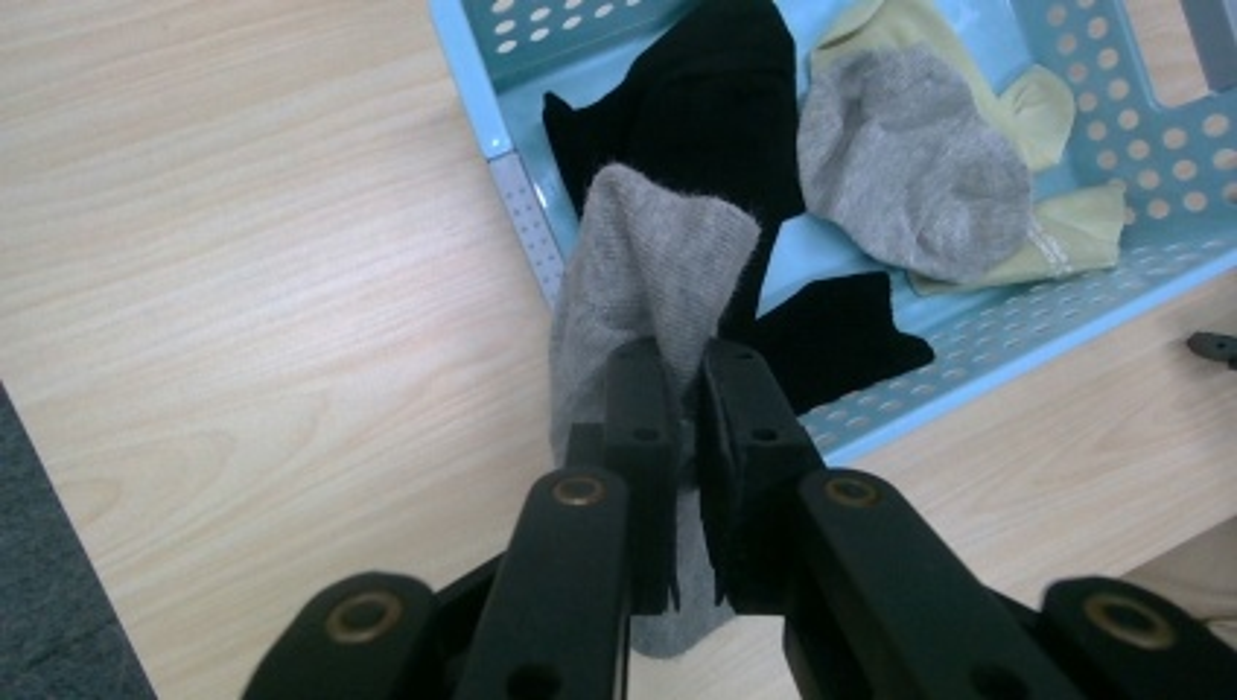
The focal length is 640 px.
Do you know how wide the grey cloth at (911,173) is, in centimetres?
7.8cm
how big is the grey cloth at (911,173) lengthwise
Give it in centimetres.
12.0cm
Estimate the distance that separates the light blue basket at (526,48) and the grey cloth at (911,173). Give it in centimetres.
18.2cm
